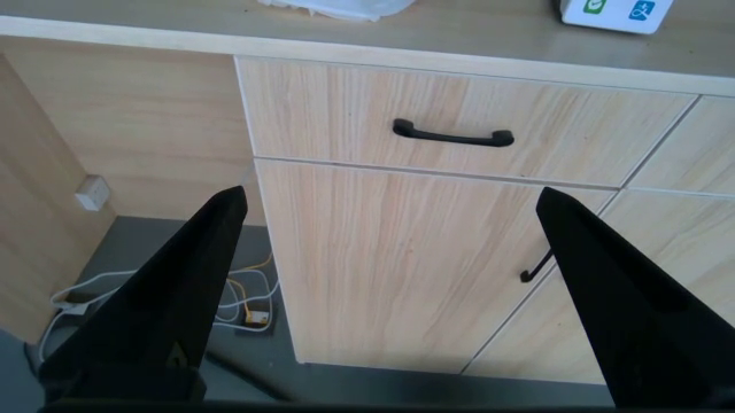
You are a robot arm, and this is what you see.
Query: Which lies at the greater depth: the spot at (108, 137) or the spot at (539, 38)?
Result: Probably the spot at (108, 137).
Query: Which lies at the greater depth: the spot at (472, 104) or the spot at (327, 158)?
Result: Probably the spot at (327, 158).
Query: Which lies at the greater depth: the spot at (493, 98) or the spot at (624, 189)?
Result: Probably the spot at (624, 189).
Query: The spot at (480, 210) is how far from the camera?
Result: Somewhere near 51.0 centimeters.
